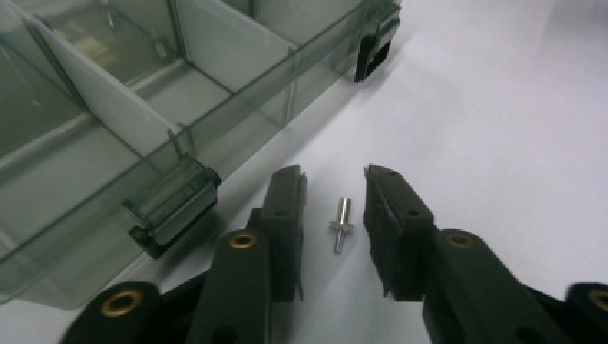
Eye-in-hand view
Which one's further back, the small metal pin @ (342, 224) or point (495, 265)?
the small metal pin @ (342, 224)
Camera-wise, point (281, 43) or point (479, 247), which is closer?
point (479, 247)
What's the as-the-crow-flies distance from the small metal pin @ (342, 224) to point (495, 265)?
5.9 centimetres
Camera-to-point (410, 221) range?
7.0 centimetres
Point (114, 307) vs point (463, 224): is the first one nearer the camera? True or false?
true
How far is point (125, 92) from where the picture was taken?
8.3 centimetres
